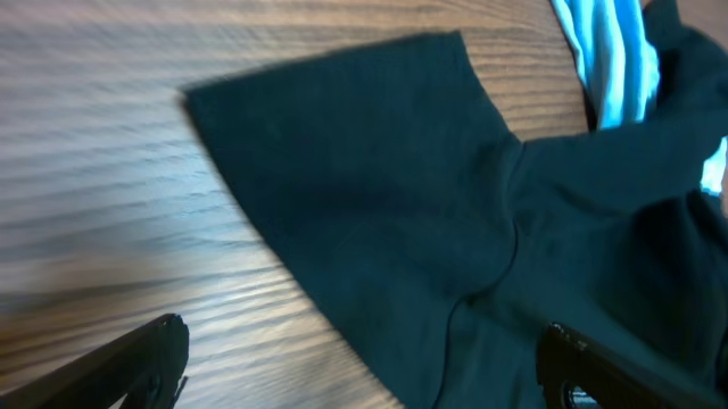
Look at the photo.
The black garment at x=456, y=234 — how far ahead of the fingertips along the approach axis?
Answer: 0.104 meters
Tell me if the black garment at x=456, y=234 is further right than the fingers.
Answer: yep
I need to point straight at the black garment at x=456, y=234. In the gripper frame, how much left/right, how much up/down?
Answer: 0.051 meters right and 0.031 meters down
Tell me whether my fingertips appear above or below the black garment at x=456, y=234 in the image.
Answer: below
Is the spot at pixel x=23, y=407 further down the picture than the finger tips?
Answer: yep
